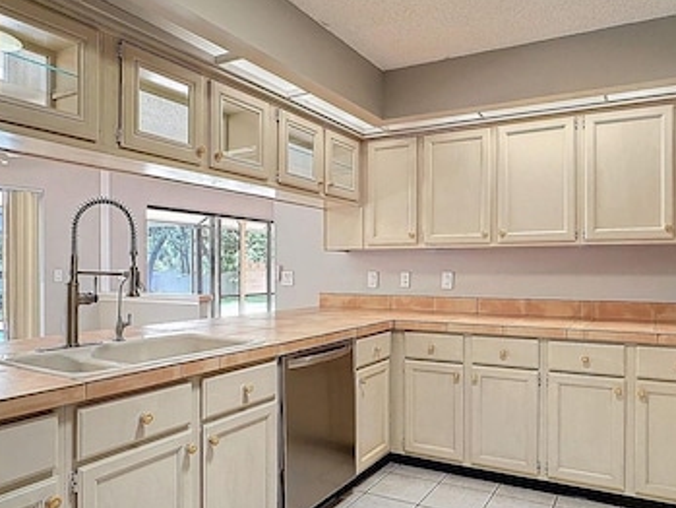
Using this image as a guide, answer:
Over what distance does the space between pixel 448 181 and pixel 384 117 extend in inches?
23.5

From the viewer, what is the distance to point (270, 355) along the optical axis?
7.47ft

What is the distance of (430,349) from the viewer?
10.2ft

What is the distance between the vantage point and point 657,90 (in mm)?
2642

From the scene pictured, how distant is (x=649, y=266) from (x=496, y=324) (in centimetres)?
102

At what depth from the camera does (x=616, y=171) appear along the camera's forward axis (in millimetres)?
2891

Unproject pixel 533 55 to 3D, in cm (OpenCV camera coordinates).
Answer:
(107, -107, 279)

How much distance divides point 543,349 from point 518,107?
1396 mm

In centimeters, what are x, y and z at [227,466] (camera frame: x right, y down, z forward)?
(-42, 84, 206)

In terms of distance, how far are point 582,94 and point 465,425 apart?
195 cm

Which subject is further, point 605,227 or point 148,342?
point 605,227

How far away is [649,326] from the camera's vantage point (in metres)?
2.77

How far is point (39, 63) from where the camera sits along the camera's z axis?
1851 millimetres

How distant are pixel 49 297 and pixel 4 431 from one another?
5.34 m

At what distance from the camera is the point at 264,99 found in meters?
2.79

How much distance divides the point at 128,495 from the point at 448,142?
8.87ft

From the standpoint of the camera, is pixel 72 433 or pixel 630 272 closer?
pixel 72 433

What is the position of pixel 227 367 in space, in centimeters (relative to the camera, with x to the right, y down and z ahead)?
(-42, 45, 206)

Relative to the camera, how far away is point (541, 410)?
278 cm

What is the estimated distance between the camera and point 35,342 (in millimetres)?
2264

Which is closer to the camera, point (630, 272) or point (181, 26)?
point (181, 26)

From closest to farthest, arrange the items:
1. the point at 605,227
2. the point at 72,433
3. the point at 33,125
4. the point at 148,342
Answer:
the point at 72,433
the point at 33,125
the point at 148,342
the point at 605,227

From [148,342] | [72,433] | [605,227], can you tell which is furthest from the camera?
[605,227]
